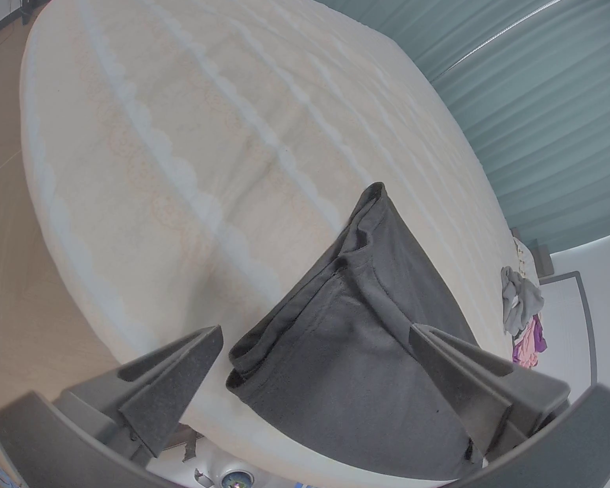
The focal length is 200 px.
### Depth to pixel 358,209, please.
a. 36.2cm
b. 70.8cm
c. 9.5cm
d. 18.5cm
d

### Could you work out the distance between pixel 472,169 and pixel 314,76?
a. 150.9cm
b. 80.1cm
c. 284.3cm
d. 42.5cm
b

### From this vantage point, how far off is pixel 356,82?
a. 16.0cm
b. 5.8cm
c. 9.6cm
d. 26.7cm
d

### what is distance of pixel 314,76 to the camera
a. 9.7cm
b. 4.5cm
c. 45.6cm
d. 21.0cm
d

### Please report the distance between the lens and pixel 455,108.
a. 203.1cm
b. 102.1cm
b

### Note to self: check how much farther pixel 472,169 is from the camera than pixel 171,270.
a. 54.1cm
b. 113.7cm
a

